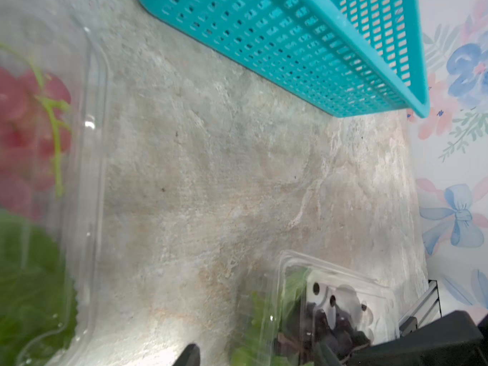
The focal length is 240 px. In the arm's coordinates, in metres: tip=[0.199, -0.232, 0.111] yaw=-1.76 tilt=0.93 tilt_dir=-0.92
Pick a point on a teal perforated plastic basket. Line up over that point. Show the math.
Teal perforated plastic basket: pixel (338, 50)
Where the gripper would land: (165, 313)
Gap right in the picture ≈ 0.090 m
Gap up in the picture ≈ 0.187 m
Picture right, in the arm's axes = (cos(yaw), sin(yaw)) = (cos(-1.76), sin(-1.76)) = (-0.188, -0.982)
Picture up, in the arm's axes = (-sin(yaw), cos(yaw)) = (0.982, -0.188)
Move = gap right × picture right + gap up × picture up = 0.090 × (-0.188, -0.982) + 0.187 × (0.982, -0.188) = (0.167, -0.124) m
New position = tip + move = (0.199, -0.232) + (0.167, -0.124) = (0.366, -0.356) m
Distance to move = √(0.167² + (-0.124)²) = 0.208 m
Lined up to begin with (within 0.02 m)? 0.208 ≥ 0.02, so no
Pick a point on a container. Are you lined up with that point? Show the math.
Container: pixel (311, 302)
Where the gripper would land: (165, 313)
Gap right in the picture ≈ 0.071 m
Gap up in the picture ≈ 0.008 m
Picture right, in the arm's axes = (cos(yaw), sin(yaw)) = (cos(-1.76), sin(-1.76)) = (-0.188, -0.982)
Picture up, in the arm's axes = (-sin(yaw), cos(yaw)) = (0.982, -0.188)
Move = gap right × picture right + gap up × picture up = 0.071 × (-0.188, -0.982) + 0.008 × (0.982, -0.188) = (-0.005, -0.071) m
New position = tip + move = (0.199, -0.232) + (-0.005, -0.071) = (0.194, -0.303) m
Distance to move = √((-0.005)² + (-0.071)²) = 0.071 m
Lined up (within 0.02 m)? 0.071 ≥ 0.02, so no
